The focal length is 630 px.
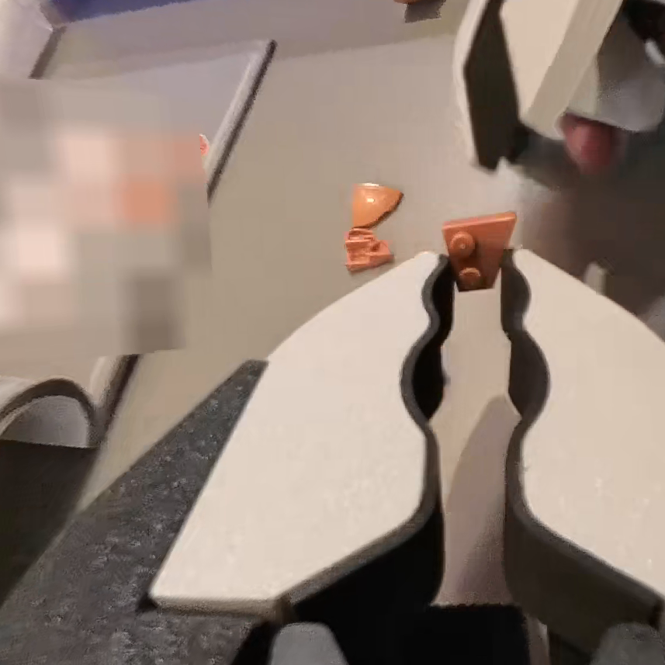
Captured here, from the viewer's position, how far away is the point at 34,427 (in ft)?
0.761

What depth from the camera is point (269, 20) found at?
316 mm

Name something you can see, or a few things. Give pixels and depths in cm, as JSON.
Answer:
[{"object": "small orange studded plate", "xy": [476, 247], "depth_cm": 12.5}]

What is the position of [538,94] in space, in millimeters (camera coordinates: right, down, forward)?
(37, -43, 103)

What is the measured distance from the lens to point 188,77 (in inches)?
12.35

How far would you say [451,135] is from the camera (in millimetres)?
230

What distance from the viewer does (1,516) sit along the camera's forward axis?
230 millimetres

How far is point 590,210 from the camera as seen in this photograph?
18.8 centimetres

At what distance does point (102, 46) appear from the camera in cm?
36.2

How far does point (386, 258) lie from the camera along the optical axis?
212 millimetres
